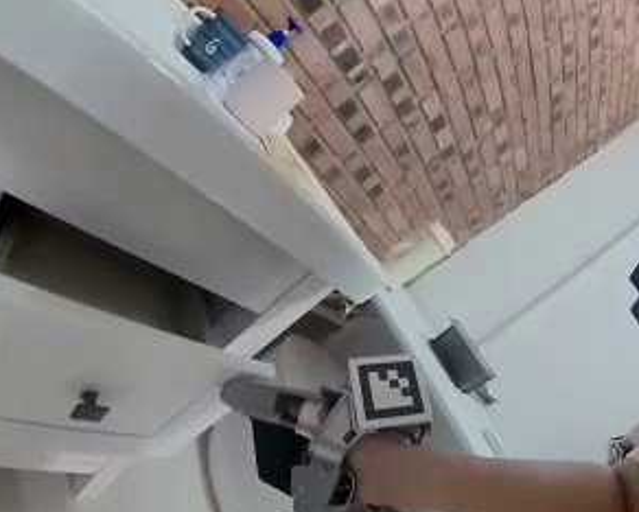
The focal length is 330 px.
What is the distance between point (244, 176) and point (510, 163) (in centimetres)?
126.7

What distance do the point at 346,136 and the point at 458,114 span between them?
1.199 feet

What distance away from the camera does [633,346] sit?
0.846 metres

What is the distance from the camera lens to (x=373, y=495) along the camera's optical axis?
0.682 ft

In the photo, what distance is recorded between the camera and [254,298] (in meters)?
0.397

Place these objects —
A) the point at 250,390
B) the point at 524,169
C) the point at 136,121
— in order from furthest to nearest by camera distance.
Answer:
1. the point at 524,169
2. the point at 250,390
3. the point at 136,121

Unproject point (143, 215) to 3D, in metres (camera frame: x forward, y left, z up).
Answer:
(0.277, 0.149, 0.039)

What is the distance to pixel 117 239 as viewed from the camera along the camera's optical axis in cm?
28.0

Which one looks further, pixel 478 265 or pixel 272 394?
pixel 478 265

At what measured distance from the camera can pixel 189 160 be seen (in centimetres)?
21.9

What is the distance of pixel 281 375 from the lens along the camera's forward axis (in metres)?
0.847

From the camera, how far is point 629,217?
1.070 meters

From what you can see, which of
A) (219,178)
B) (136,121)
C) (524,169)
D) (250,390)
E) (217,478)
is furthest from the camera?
(524,169)

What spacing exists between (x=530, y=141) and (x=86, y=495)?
175.2 centimetres

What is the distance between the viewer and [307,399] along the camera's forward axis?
260mm

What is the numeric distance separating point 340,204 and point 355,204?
55 mm

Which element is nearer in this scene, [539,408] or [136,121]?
[136,121]

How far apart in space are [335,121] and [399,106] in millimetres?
183

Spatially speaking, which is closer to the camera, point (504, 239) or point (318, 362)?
point (318, 362)

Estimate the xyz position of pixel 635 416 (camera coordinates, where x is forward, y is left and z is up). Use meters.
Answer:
(0.731, -1.086, -0.493)

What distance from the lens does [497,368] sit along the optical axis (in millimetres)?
1079

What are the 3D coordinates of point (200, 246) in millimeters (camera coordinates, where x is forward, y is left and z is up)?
(322, 115, 12)

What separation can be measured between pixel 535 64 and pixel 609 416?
121.6cm
